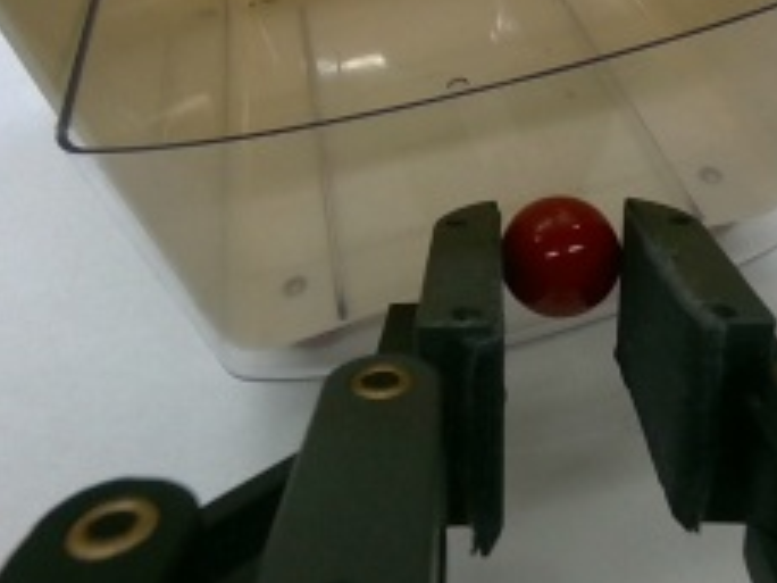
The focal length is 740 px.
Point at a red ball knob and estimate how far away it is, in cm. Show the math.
Location: (557, 247)
Edges: (562, 199), (562, 315)
Size in the image = 315 - 199 = 116 px
Physical size ≈ 1.5 cm
Distance = focal length · physical size / size in the image = 740 · 1.5 / 116 = 9.6 cm
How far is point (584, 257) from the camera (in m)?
0.089
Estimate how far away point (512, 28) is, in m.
0.213
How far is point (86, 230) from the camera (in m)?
0.199
